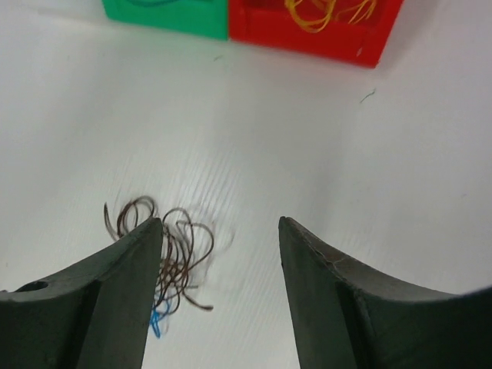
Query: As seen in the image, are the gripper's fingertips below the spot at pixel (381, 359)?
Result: No
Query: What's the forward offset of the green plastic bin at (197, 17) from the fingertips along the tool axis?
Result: 0.199 m
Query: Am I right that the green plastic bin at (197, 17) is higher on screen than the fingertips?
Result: Yes
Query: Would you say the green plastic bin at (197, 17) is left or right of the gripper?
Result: Left
